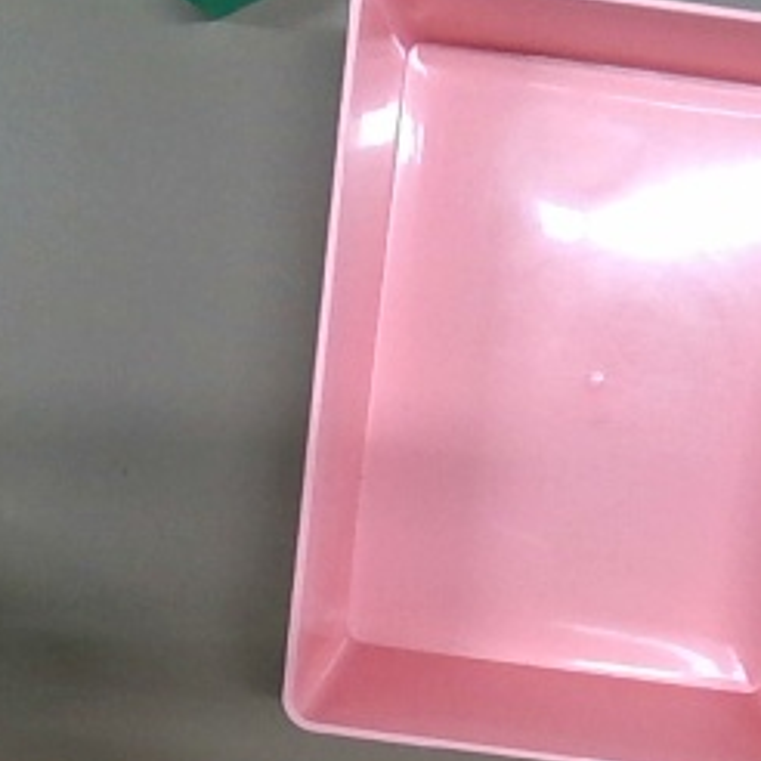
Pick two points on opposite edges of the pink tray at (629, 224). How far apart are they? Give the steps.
Actual size ≈ 32.6 cm
Opposite edges: (555, 760), (658, 2)
Size in the image = √((658 - 555)² + (760 - 2)²) = 765 px
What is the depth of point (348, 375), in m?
0.547
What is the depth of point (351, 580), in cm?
61.7
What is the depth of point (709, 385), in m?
0.595
